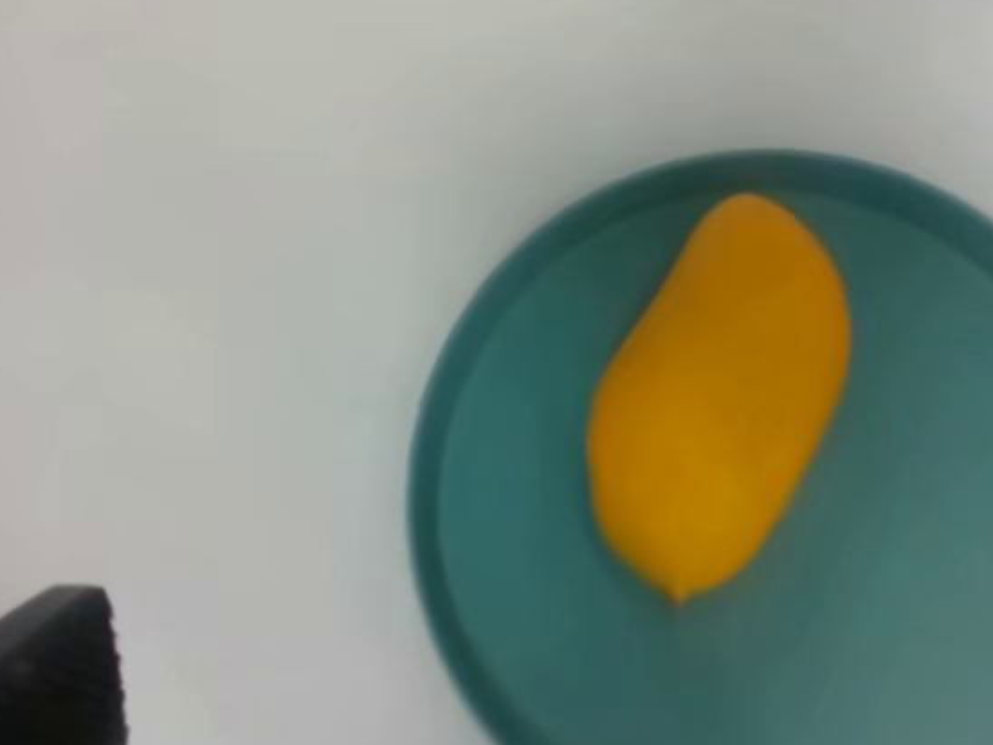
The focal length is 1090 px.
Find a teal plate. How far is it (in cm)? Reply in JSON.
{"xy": [961, 379], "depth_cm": 35.2}
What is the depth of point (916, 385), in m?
0.35
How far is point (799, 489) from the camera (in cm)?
34.8
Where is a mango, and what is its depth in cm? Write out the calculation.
Location: (718, 397)
Edge pixels: (625, 340), (810, 456)
Apparent span = sqrt((810 - 625)^2 + (456 - 340)^2) = 218 px
Real span ≈ 6.2 cm
Distance = focal length * real span / apparent span = 1090 * 6.2 / 218 = 31.0 cm
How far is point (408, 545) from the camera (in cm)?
35.8
